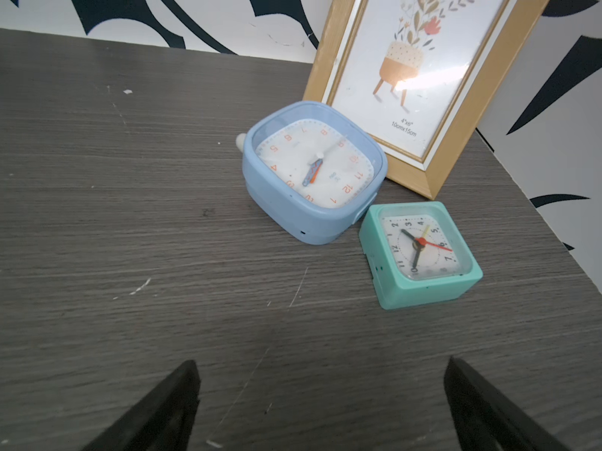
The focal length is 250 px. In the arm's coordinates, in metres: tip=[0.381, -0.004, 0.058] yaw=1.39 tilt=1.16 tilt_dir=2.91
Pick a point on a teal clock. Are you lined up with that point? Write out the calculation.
Teal clock: pixel (421, 253)
Spot straight below the gripper: (311, 394)
Gap right in the picture ≈ 0.066 m
Gap up in the picture ≈ 0.069 m
Picture right, in the arm's axes = (cos(yaw), sin(yaw)) = (cos(1.39), sin(1.39)) = (0.180, 0.984)
Picture up, in the arm's axes = (-sin(yaw), cos(yaw)) = (-0.984, 0.180)
Move = gap right · picture right + gap up · picture up = 0.066 · (0.180, 0.984) + 0.069 · (-0.984, 0.180) = (-0.056, 0.077) m
Target = tip + move = (0.381, -0.004) + (-0.056, 0.077) = (0.325, 0.073) m
Length of the move = √((-0.056)² + 0.077²) = 0.095 m
Lined up (within 0.02 m)? 0.095 ≥ 0.02, so no
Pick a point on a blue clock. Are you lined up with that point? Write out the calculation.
Blue clock: pixel (312, 172)
Spot straight below the gripper: (311, 394)
Gap right in the picture ≈ -0.006 m
Gap up in the picture ≈ 0.118 m
Picture right, in the arm's axes = (cos(yaw), sin(yaw)) = (cos(1.39), sin(1.39)) = (0.180, 0.984)
Picture up, in the arm's axes = (-sin(yaw), cos(yaw)) = (-0.984, 0.180)
Move = gap right · picture right + gap up · picture up = -0.006 · (0.180, 0.984) + 0.118 · (-0.984, 0.180) = (-0.117, 0.015) m
Target = tip + move = (0.381, -0.004) + (-0.117, 0.015) = (0.264, 0.011) m
Length of the move = √((-0.117)² + 0.015²) = 0.118 m
Lined up (within 0.02 m)? 0.118 ≥ 0.02, so no
